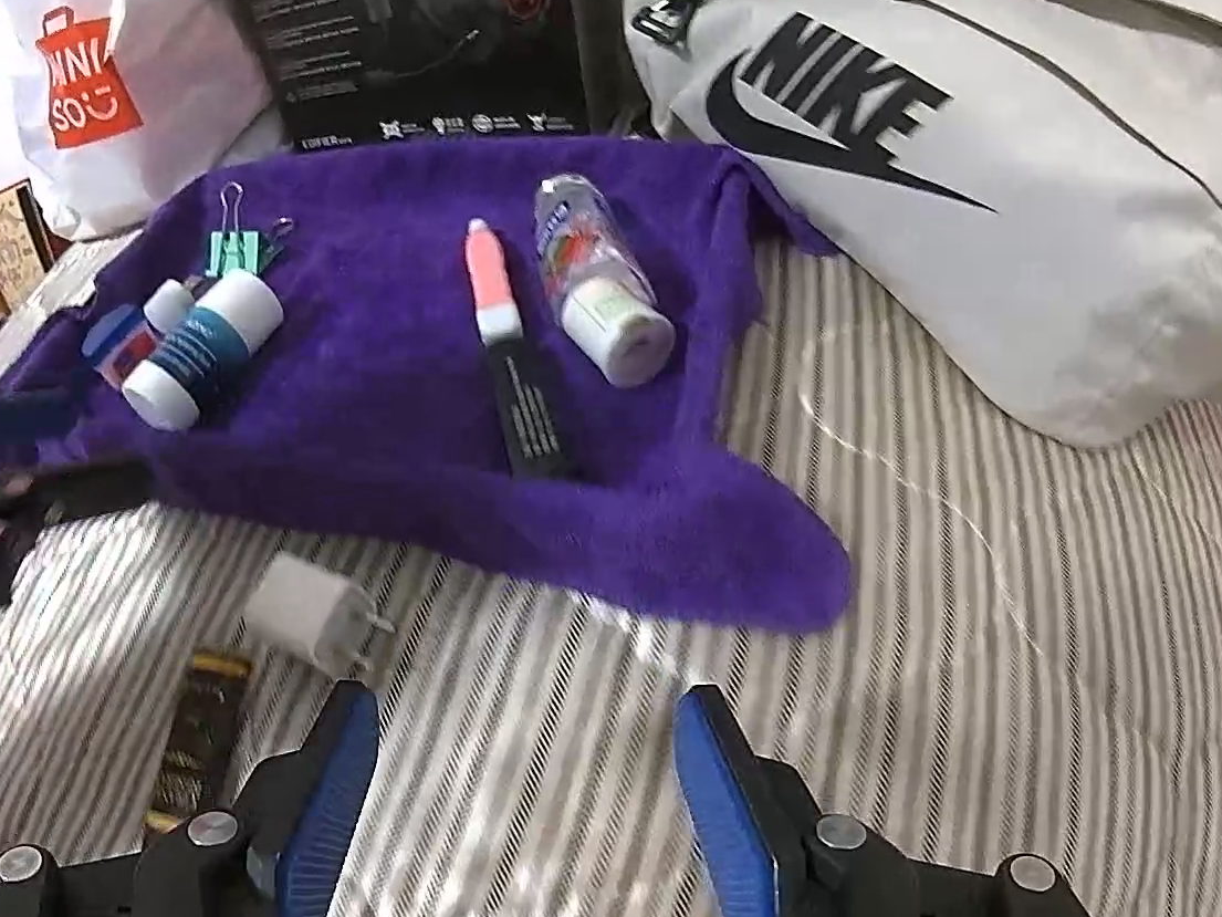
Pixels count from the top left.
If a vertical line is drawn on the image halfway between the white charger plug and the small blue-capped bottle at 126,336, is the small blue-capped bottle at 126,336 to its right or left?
left
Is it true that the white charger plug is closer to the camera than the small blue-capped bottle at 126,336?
yes
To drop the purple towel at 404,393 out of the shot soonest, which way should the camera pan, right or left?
right
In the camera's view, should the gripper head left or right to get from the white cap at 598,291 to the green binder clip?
left
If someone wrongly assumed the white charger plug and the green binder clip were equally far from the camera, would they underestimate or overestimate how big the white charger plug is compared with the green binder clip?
overestimate
